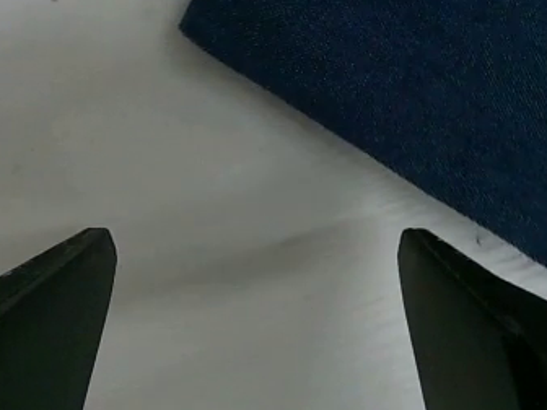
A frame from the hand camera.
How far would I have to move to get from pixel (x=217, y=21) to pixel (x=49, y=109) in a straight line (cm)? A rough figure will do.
5 cm

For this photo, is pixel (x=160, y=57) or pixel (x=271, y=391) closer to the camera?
pixel (x=160, y=57)

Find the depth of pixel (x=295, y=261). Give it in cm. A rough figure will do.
18 cm

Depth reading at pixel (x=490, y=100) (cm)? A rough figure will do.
17 cm

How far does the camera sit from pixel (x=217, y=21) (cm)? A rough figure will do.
15 cm

